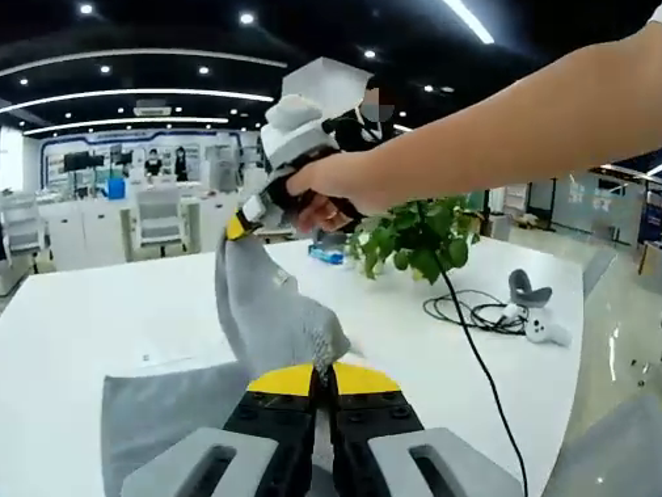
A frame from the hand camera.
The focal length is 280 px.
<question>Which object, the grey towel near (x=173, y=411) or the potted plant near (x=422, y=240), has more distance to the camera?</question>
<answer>The potted plant</answer>
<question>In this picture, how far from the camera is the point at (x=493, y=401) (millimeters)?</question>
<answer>368mm</answer>
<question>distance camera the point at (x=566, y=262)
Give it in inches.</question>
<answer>47.4in</answer>
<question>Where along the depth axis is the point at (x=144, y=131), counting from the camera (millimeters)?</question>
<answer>4483mm</answer>
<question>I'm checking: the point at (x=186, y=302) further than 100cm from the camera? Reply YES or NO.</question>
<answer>NO</answer>
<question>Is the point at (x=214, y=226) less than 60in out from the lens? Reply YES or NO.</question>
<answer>NO</answer>
